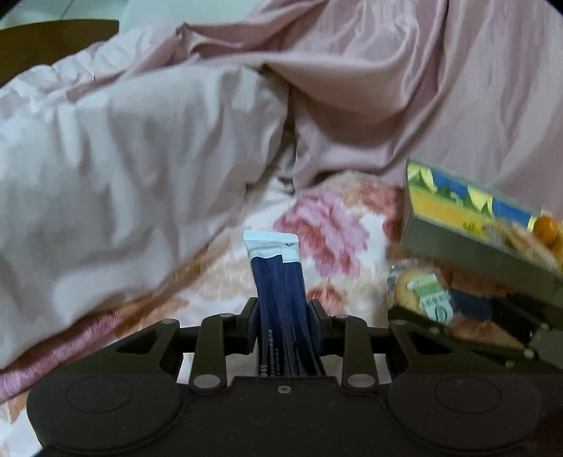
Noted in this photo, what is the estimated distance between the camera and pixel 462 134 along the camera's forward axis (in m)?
0.418

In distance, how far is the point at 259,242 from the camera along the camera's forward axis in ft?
0.589

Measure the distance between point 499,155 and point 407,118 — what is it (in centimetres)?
23.2

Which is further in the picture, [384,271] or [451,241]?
[384,271]

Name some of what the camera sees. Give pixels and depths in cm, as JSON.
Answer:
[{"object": "dark blue stick packet", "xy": [279, 281], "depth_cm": 15.3}, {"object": "rumpled pale pink quilt", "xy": [123, 158], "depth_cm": 14.5}]

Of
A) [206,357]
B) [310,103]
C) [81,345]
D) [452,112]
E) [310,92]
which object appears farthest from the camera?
[452,112]

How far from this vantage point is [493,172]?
400 millimetres

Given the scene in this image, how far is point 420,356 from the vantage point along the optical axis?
2.55 inches

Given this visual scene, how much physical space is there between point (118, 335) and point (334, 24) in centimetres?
54.2

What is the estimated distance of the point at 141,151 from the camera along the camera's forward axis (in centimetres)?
15.8

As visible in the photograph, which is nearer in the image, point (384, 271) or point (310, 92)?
point (384, 271)

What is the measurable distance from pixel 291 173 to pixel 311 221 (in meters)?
0.137

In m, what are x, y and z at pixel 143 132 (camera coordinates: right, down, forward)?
(-0.100, -0.078, 0.156)

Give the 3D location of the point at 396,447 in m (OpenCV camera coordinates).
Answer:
(0.022, 0.041, 0.037)

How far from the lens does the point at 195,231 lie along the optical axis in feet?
0.732

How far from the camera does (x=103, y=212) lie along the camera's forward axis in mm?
138

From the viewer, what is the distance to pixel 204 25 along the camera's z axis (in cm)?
29.5

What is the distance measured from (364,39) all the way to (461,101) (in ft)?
0.812
